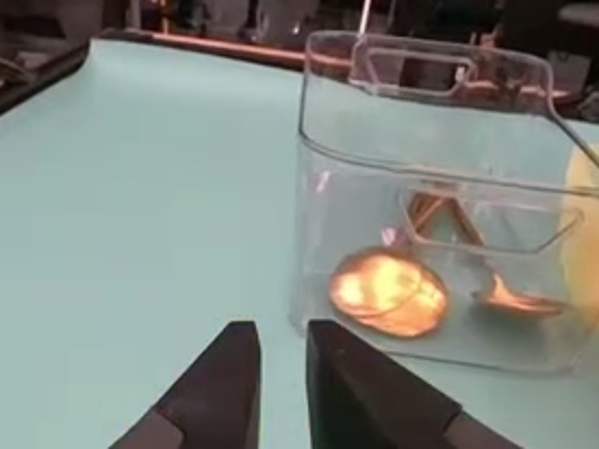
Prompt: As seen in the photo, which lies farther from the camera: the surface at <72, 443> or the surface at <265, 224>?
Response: The surface at <265, 224> is more distant.

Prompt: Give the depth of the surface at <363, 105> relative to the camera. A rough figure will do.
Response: I'd say 49 centimeters.

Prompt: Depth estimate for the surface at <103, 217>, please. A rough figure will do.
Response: It's 45 centimeters away.

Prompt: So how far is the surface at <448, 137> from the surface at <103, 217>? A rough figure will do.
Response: Approximately 24 centimeters.

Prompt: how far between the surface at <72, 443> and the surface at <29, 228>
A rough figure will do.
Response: I get 19 centimeters.

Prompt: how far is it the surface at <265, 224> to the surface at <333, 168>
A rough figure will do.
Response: Around 16 centimeters, point to point.

